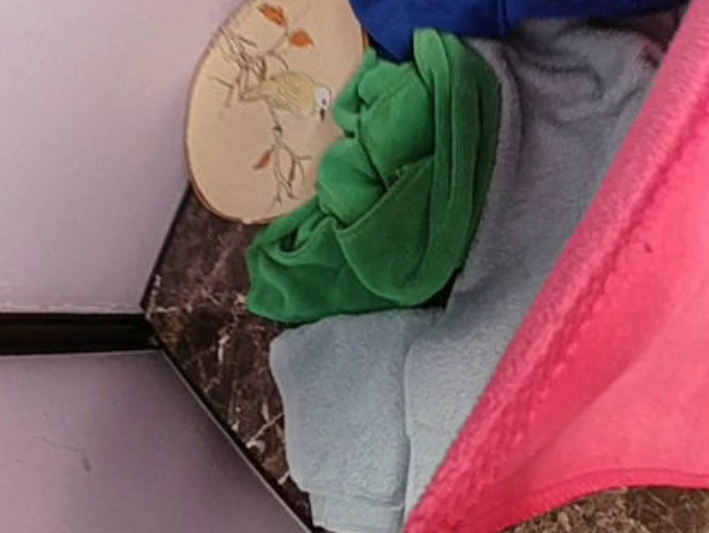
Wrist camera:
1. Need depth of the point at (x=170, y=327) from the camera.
53.8 centimeters or so.
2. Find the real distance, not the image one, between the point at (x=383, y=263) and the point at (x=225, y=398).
About 22.3 centimeters.
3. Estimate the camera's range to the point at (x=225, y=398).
It's 48.7 centimeters away.
